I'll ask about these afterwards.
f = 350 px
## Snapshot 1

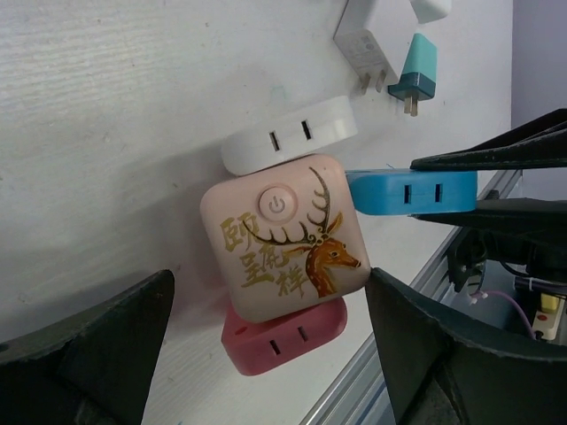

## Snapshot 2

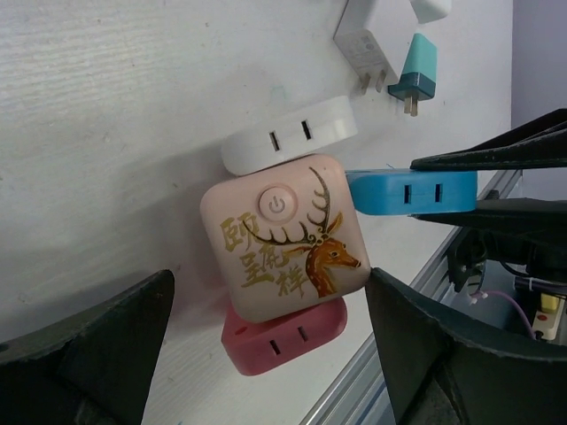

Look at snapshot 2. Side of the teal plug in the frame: right.
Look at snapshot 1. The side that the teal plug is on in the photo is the right.
